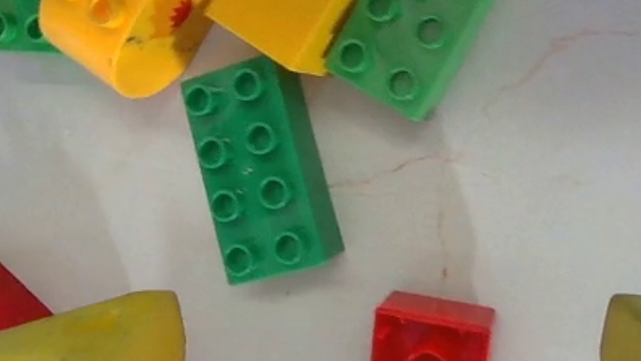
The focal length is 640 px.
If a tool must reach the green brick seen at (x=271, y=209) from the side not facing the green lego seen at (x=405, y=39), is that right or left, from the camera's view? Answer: Left
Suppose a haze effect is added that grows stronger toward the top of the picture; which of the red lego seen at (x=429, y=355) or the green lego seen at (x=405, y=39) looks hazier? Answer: The green lego
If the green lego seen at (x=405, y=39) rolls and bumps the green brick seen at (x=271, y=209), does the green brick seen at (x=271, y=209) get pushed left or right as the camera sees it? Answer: Left
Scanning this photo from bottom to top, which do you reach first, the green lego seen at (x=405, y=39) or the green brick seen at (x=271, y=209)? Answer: The green brick
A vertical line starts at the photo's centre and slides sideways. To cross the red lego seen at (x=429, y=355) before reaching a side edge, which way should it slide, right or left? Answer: Right
